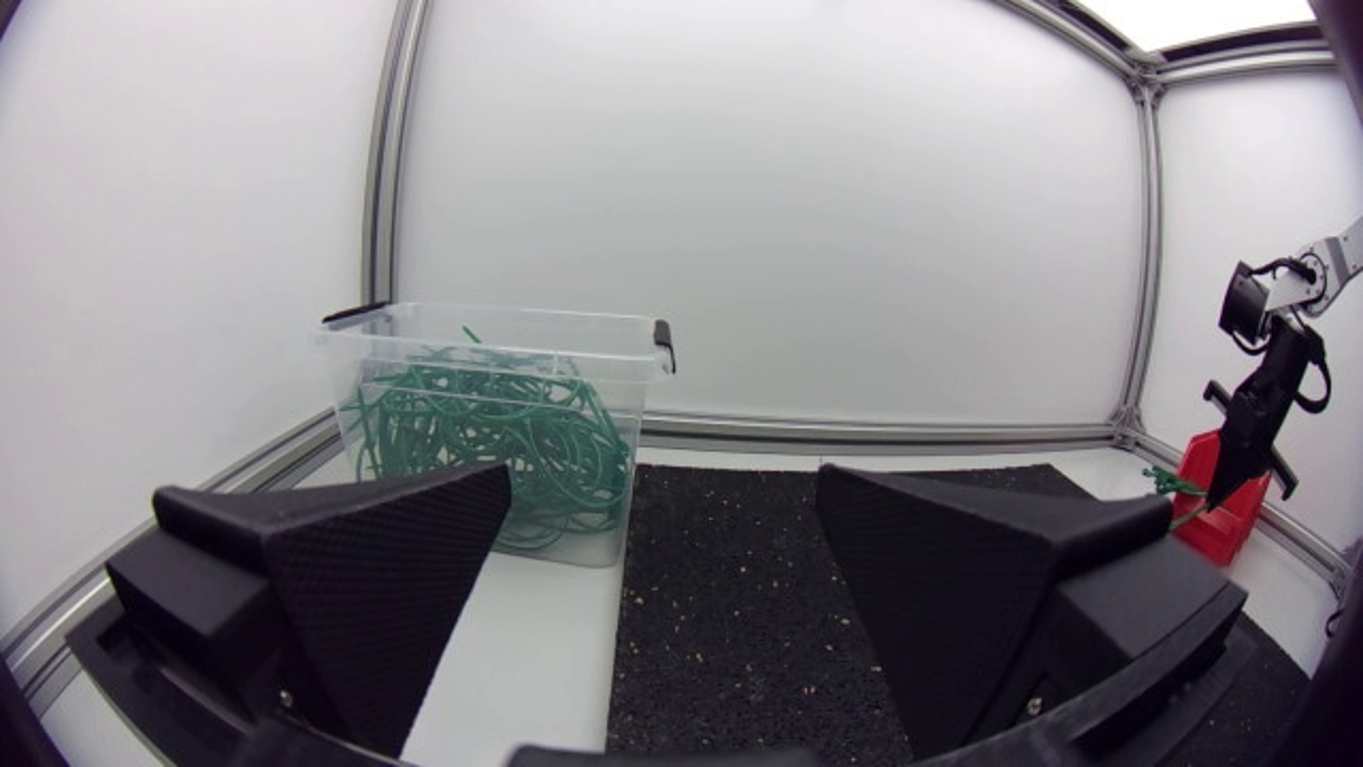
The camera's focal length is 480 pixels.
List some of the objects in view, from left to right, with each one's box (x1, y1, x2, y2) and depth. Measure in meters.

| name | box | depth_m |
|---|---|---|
| clear plastic bin | [315, 303, 675, 567] | 0.305 |
| green cable | [341, 349, 630, 550] | 0.322 |
| black speckled mat | [607, 464, 1305, 767] | 0.275 |

